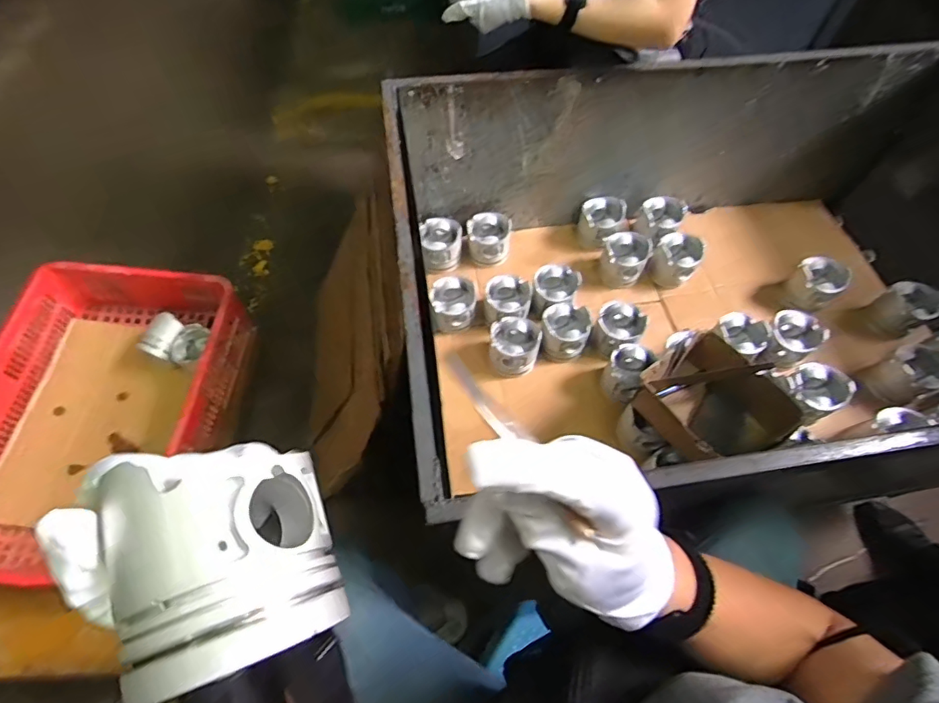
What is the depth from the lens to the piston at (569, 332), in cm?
98.8
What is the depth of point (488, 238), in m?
1.048
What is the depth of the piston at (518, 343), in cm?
96.9
